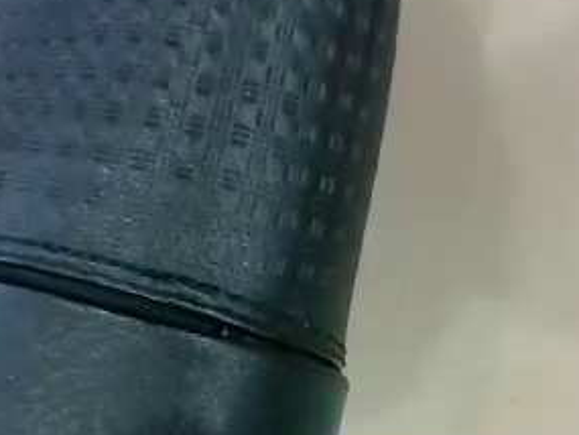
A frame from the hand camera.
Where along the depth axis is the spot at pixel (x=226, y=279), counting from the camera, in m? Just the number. 0.092
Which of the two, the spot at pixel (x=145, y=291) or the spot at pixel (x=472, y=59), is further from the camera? spot at pixel (x=472, y=59)
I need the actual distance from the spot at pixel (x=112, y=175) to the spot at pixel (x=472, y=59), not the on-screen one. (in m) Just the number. 0.171
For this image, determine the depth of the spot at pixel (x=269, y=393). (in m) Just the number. 0.093
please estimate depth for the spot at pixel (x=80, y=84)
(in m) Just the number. 0.094
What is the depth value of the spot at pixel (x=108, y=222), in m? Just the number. 0.090
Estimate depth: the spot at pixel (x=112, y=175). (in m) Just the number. 0.091
